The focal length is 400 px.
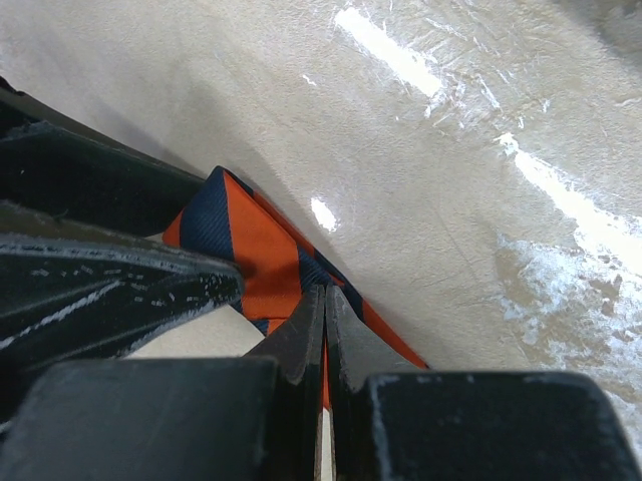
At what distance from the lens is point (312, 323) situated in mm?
103

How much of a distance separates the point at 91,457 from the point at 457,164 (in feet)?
0.435

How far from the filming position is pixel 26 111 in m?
0.123

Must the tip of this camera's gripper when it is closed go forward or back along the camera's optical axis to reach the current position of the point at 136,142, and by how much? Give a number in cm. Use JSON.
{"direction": "forward", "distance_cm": 3.0}

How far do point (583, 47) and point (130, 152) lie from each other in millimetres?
155

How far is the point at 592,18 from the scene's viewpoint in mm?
118

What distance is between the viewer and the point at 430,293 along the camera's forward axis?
0.485 feet

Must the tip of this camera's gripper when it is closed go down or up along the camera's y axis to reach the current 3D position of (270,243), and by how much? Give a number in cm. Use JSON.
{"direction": "up", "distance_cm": 1.9}

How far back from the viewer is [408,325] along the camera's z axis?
15.2 centimetres

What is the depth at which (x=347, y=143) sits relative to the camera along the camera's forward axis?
14.9 cm

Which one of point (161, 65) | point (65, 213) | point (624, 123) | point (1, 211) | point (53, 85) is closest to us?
point (1, 211)

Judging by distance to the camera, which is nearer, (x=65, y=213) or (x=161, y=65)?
(x=65, y=213)

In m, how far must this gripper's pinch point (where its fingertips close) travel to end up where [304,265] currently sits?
0.014

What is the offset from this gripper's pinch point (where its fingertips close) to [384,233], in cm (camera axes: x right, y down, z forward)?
(2.2, -2.3, 0.0)

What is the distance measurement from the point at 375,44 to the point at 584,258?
4.03 inches

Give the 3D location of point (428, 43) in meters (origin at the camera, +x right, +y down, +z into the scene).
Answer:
(0.034, -0.070, 0.134)

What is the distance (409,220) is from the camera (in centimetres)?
14.6

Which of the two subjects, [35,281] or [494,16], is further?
[494,16]

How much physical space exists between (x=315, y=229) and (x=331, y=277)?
2.0 centimetres

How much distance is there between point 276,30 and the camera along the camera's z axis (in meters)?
0.150

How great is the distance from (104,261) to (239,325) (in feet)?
0.273

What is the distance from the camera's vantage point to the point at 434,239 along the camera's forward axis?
144 mm

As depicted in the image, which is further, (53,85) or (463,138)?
(53,85)

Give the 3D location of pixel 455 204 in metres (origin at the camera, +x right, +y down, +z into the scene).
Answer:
(0.045, -0.015, 0.140)

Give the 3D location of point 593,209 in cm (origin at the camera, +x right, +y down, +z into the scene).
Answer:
(8.6, -1.2, 12.6)

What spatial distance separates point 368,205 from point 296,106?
4.8 cm

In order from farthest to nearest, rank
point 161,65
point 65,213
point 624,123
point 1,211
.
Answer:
point 161,65 → point 65,213 → point 624,123 → point 1,211
